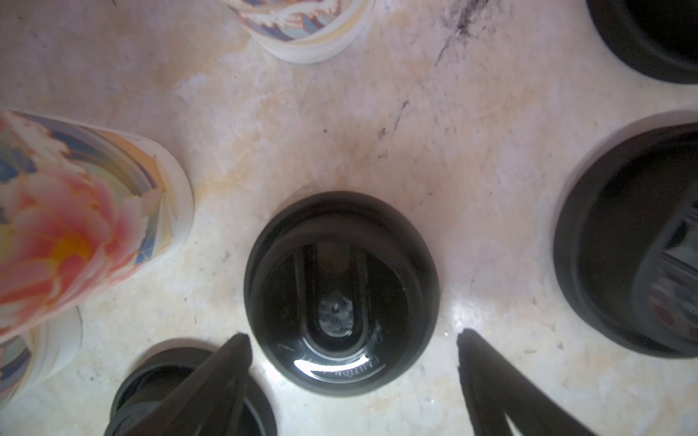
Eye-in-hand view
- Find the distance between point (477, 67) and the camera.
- 103 mm.
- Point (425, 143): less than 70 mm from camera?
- No.
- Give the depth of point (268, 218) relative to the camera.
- 118 mm.
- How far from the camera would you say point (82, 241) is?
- 71 mm.
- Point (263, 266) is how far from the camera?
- 104 mm.
